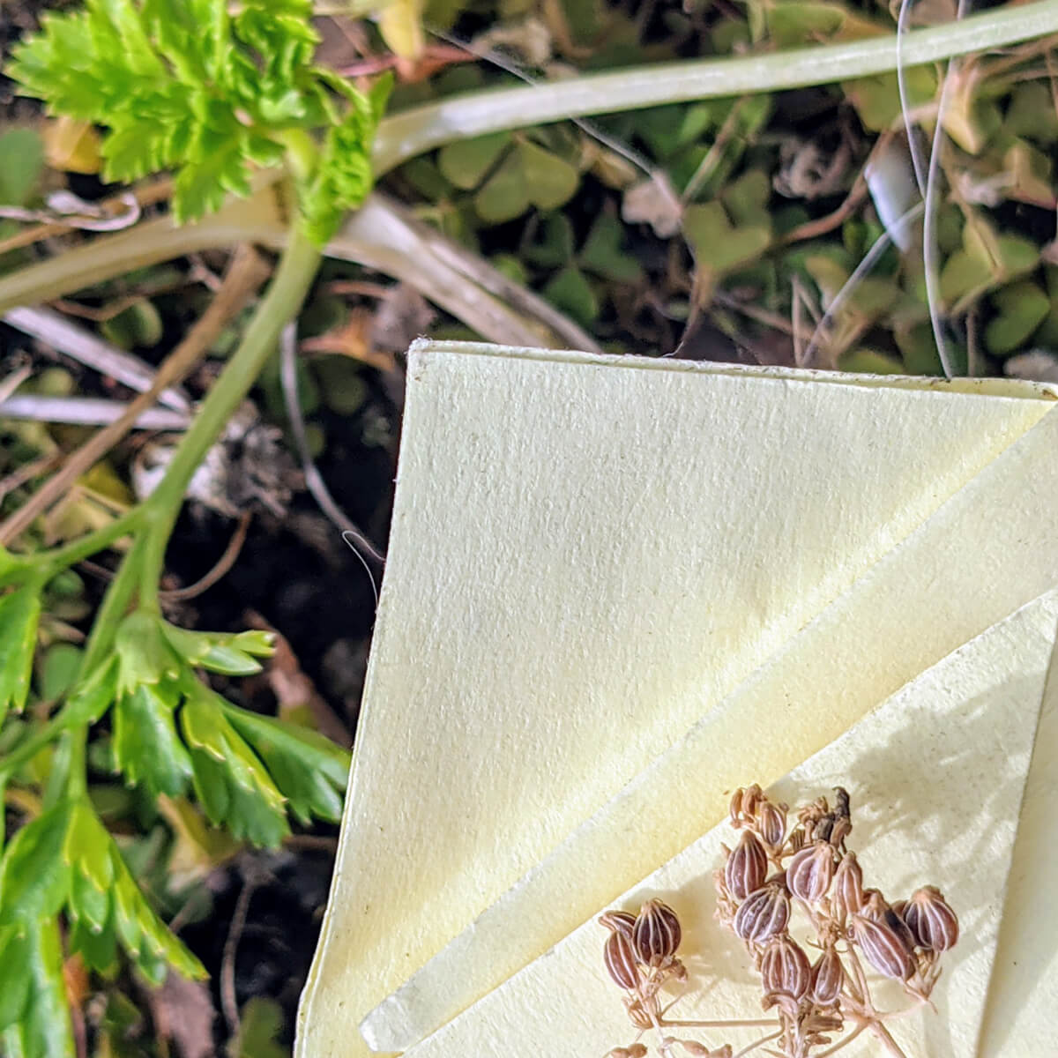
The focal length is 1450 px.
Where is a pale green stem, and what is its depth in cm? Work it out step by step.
Pixel: (226, 403)
Endpoints: (139, 603), (308, 242)
Span in pixels = sqrt((308 - 139)^2 + (603 - 242)^2) = 399 px
True span ≈ 2.0 cm
Distance from the camera = focal length * true span / span in pixels = 1450 * 2.0 / 399 = 7.3 cm
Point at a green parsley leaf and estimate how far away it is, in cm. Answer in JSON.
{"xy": [115, 905], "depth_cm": 6.5}
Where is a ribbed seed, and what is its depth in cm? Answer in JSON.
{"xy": [746, 867], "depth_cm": 5.0}
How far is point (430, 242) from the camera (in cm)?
7.2
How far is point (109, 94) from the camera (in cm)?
6.2
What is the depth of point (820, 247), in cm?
7.1
